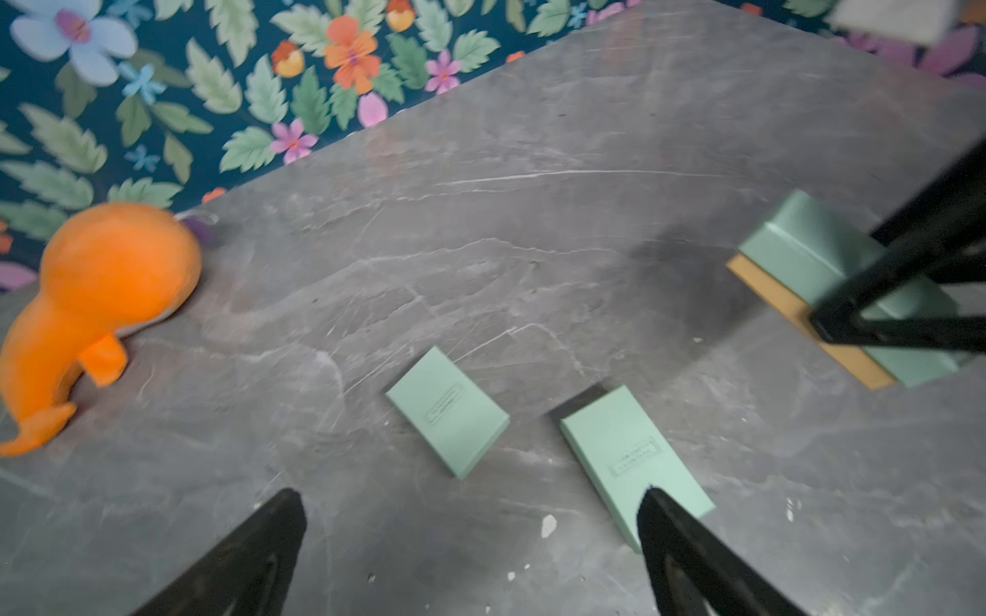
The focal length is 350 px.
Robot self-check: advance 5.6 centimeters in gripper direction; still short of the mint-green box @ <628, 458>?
yes

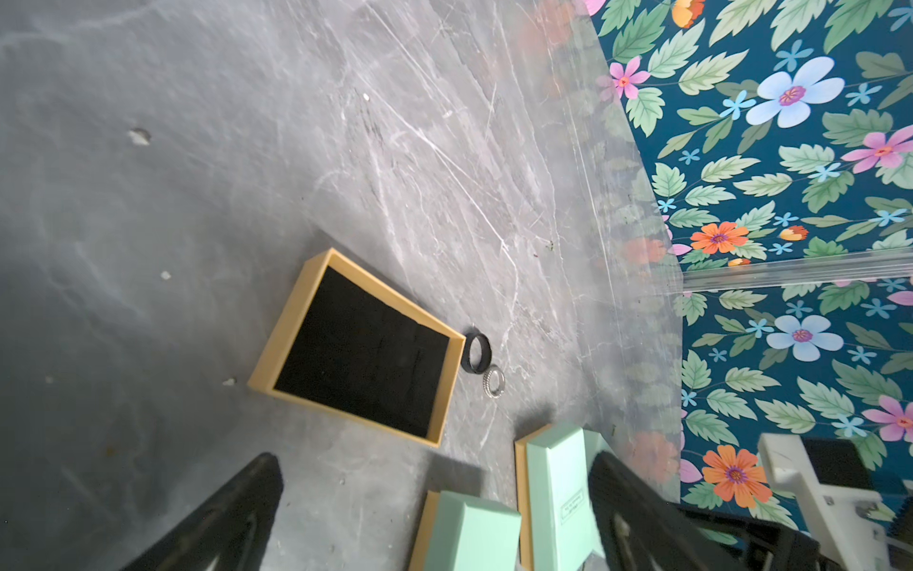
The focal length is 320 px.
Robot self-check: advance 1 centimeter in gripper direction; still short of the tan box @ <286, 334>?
yes

